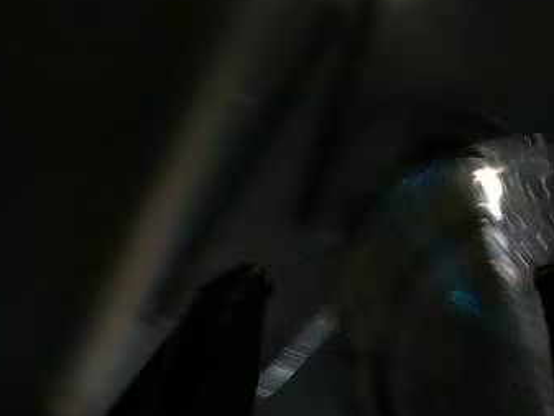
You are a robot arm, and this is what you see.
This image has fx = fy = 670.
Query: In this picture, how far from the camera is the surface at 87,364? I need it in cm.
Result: 37.1 centimetres
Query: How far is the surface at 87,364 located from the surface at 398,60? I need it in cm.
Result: 24.2 centimetres
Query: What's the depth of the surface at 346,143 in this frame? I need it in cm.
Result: 37.7 centimetres
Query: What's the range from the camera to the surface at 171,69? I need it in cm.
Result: 39.0 centimetres
